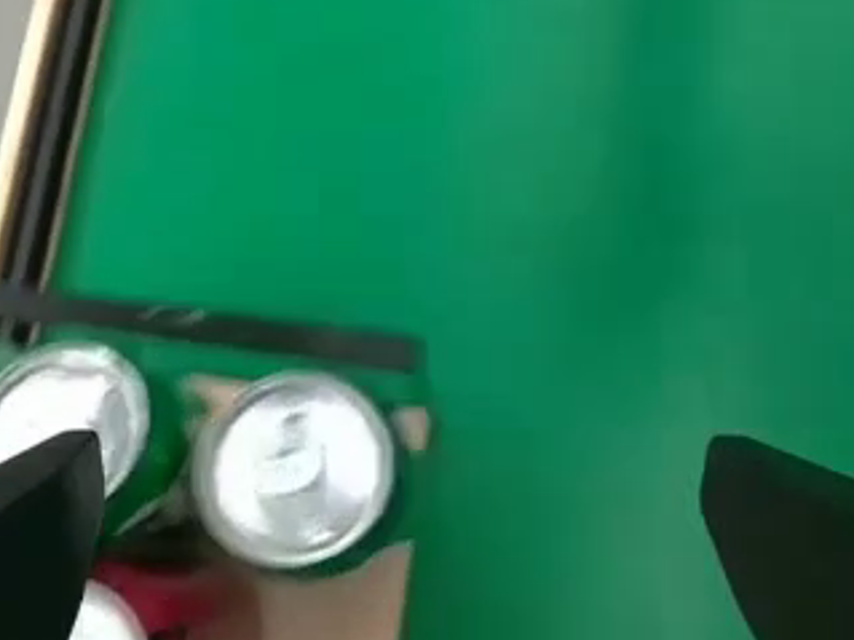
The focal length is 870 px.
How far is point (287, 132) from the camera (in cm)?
45.5
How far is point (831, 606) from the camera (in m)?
0.08
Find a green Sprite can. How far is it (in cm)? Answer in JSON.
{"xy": [298, 494], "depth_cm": 24.2}
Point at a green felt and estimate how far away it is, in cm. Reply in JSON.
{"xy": [528, 97], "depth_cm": 43.7}
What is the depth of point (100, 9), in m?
0.49
